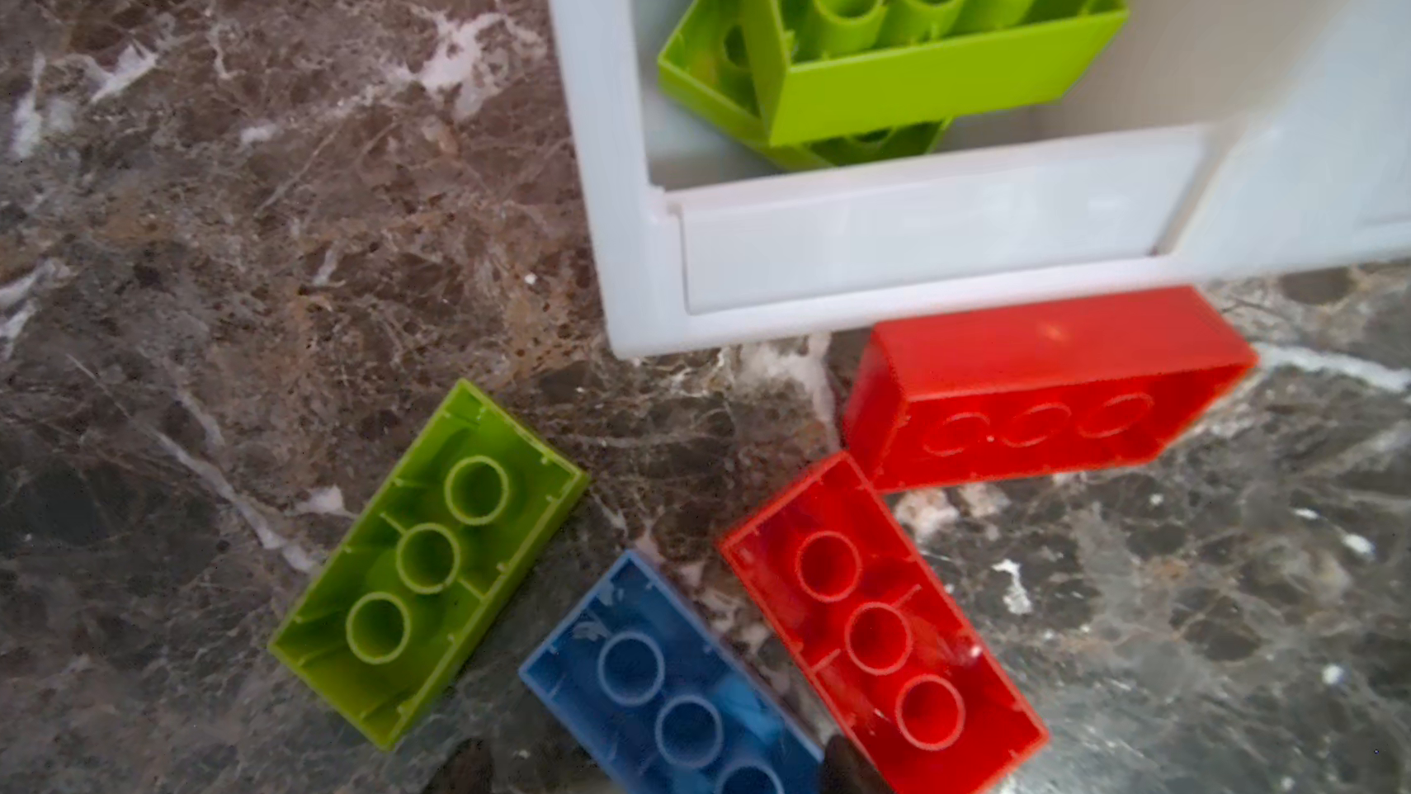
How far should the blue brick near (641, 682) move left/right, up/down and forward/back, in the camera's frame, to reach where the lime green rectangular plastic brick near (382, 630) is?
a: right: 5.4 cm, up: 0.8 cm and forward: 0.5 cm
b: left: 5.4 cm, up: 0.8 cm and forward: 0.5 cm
b: left: 5.4 cm, up: 0.8 cm and forward: 0.5 cm
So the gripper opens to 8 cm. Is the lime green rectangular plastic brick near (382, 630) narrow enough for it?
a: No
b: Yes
b: Yes
